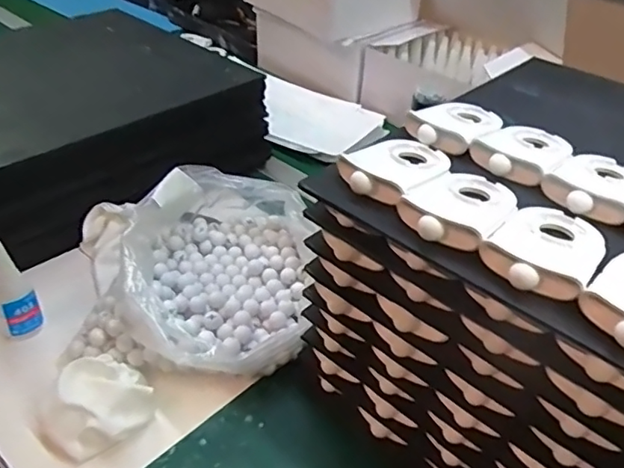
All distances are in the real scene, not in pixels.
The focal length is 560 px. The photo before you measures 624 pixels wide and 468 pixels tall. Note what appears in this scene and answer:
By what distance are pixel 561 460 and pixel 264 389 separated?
0.844ft

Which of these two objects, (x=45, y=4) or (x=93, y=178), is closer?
(x=93, y=178)

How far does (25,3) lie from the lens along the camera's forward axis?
138.3 centimetres

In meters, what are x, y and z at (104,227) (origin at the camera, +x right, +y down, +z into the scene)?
(-0.232, -0.007, 0.632)

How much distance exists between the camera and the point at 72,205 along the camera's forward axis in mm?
622

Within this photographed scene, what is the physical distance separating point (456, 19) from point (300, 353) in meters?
0.70

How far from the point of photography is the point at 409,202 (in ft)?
1.15

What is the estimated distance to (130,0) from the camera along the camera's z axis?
1.38 metres

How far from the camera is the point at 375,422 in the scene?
469 millimetres

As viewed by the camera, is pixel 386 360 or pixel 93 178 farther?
pixel 93 178

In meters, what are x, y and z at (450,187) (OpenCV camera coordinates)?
(0.093, -0.031, 0.376)

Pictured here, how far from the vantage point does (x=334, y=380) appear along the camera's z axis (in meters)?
0.48

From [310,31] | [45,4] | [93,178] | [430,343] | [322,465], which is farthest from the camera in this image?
[45,4]

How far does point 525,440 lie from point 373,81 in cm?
68.4

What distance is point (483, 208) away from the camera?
35.4cm

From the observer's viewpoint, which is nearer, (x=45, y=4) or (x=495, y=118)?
(x=495, y=118)

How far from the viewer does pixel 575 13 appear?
5.179ft

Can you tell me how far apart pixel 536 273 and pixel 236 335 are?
28.5 centimetres

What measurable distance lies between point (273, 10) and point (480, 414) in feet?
2.84

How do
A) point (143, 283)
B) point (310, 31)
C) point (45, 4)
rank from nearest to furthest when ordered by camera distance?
point (143, 283) → point (310, 31) → point (45, 4)

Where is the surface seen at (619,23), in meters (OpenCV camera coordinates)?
(0.845, -0.578, 1.559)

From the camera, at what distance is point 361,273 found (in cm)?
40.1

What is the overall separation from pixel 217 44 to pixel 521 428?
1005 mm
